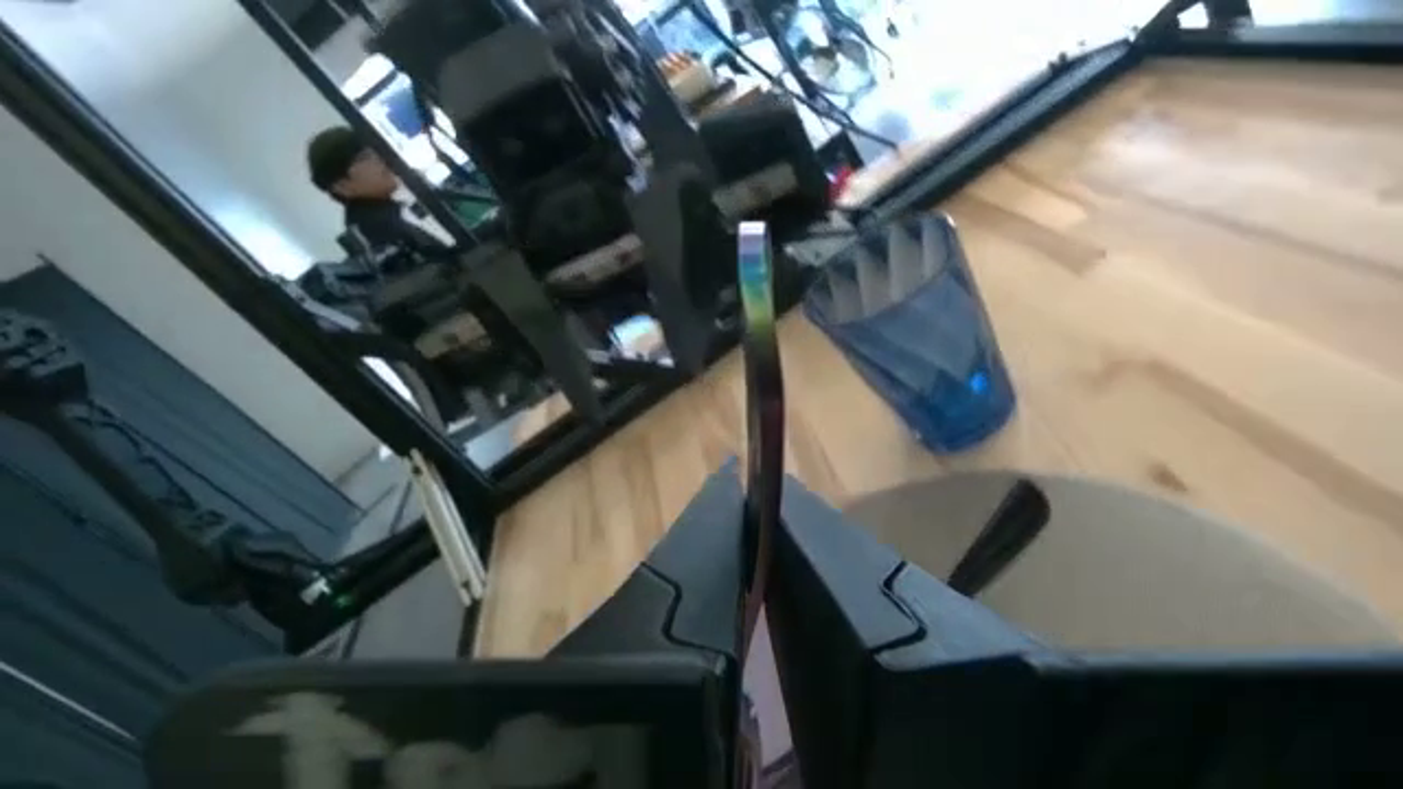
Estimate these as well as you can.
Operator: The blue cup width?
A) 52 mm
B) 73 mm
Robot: B)
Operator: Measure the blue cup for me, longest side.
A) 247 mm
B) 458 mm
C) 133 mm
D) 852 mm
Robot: C)
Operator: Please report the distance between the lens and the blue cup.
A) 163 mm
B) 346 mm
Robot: B)
